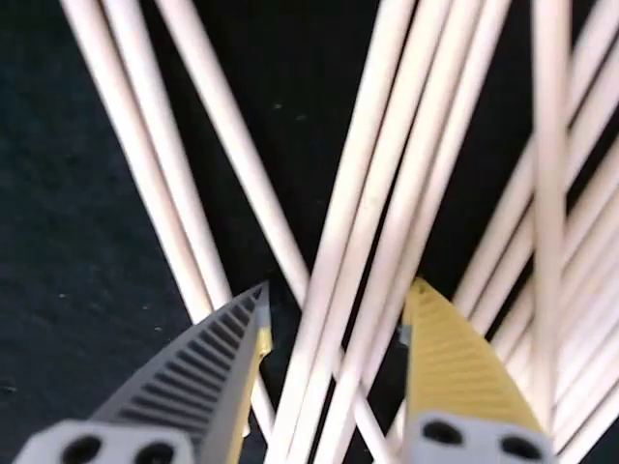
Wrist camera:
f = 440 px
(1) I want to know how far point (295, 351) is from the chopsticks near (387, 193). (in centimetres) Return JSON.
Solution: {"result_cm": 5.8}
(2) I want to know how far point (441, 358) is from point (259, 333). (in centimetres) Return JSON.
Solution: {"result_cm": 4.5}
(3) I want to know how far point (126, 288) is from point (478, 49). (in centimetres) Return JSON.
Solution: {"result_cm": 11.4}
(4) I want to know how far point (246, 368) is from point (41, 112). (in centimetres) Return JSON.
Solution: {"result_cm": 7.9}
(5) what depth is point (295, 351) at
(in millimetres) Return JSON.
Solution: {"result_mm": 136}
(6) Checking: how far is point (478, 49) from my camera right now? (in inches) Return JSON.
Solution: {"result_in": 3.7}
